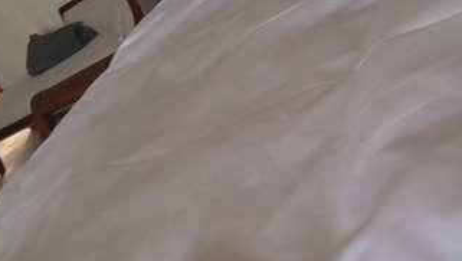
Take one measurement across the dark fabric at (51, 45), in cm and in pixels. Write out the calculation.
Physical size ≈ 43.8 cm
Opposite edges: (28, 57), (89, 27)
Apparent size = √((89 - 28)² + (57 - 27)²) = 68 px
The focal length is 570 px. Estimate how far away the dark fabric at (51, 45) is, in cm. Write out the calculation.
Depth = focal length × physical size / apparent size = 570 × 43.8 / 68 = 367.1 cm
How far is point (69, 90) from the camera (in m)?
1.61
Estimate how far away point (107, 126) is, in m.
0.78
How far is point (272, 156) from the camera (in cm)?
47.4
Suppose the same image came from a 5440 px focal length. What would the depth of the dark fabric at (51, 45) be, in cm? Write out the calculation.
Depth = focal length × physical size / apparent size = 5440 × 43.8 / 68 = 3504.0 cm
